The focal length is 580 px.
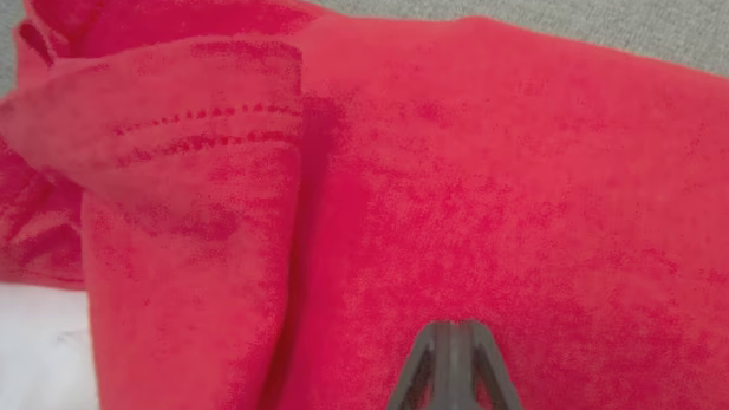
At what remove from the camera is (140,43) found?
0.16 meters

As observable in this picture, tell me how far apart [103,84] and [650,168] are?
10.4 centimetres

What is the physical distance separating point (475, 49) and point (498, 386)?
0.08 metres

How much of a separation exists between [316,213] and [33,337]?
6.7cm

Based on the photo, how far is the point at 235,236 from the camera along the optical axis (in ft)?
0.37

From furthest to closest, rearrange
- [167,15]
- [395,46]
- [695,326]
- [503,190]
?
[167,15], [395,46], [503,190], [695,326]

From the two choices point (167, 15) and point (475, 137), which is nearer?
point (475, 137)

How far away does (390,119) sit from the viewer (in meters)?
0.13

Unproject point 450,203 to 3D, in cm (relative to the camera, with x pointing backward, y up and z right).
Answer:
(-11.9, 0.0, 1.8)

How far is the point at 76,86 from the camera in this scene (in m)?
0.11

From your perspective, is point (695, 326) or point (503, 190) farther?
point (503, 190)

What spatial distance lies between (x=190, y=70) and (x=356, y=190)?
0.04 m

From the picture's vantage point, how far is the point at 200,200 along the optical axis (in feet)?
0.36

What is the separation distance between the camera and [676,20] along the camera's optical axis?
0.17 metres

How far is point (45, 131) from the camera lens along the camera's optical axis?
119 millimetres

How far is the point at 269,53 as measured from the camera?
10.9 cm

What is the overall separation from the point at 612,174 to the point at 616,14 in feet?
0.27

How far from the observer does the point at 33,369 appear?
0.13 m

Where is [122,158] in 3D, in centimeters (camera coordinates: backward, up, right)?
(-11.2, 0.8, -4.2)

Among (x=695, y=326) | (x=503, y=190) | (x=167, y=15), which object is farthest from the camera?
(x=167, y=15)

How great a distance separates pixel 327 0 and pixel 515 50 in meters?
0.08

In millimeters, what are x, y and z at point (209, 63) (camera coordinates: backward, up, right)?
(-108, 24, -26)
